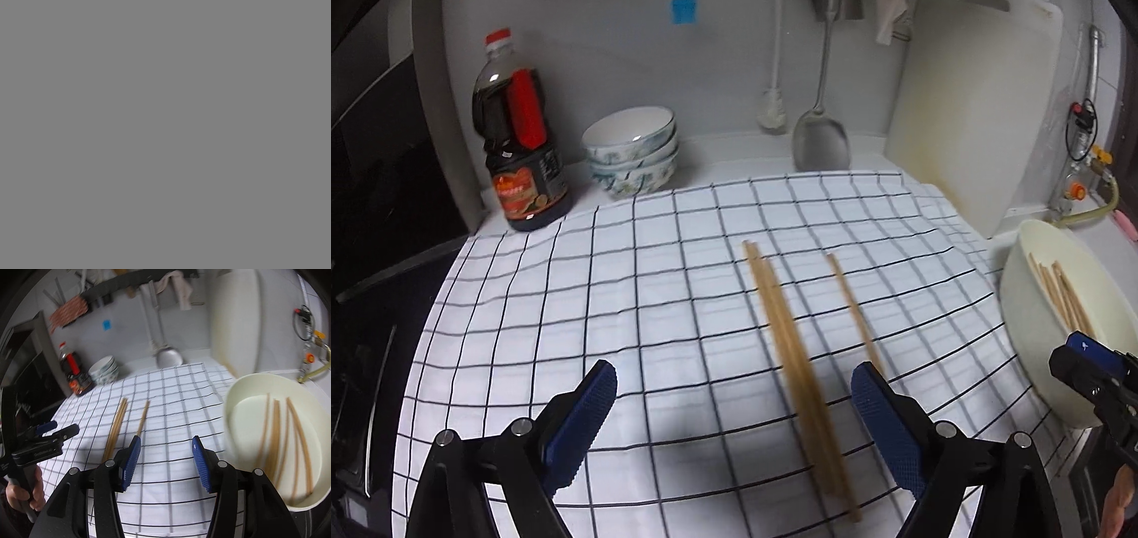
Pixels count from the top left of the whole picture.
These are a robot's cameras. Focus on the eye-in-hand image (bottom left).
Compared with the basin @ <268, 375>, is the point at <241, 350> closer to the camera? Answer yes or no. no
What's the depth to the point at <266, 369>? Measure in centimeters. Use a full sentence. The point at <266, 369> sits 29.3 cm from the camera.
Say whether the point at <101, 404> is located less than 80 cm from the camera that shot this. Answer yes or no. yes
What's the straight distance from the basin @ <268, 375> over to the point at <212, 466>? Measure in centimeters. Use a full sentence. The point at <212, 466> lies at a distance from the basin @ <268, 375> of about 28.1 cm.
